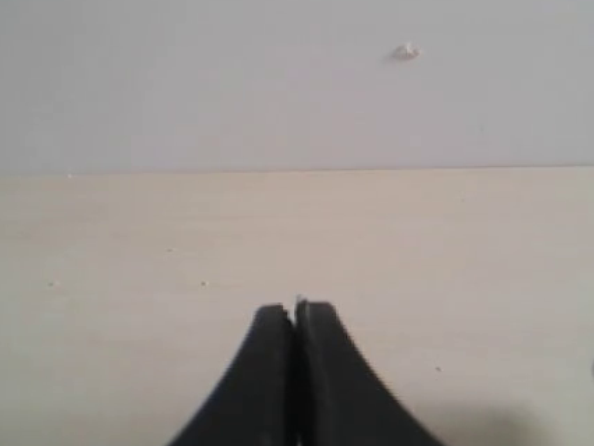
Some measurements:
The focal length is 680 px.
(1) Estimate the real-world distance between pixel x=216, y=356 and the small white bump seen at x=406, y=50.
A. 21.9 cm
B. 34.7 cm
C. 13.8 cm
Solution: B.
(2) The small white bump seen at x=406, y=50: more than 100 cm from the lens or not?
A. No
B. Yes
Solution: A.
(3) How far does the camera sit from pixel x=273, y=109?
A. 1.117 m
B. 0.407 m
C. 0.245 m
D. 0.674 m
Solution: D.
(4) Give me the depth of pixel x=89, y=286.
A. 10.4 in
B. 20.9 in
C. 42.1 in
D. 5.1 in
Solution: B.
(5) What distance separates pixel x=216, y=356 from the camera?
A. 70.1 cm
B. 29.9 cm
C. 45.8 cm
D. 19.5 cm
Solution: C.
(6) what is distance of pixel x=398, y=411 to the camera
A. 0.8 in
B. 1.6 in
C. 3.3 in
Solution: C.
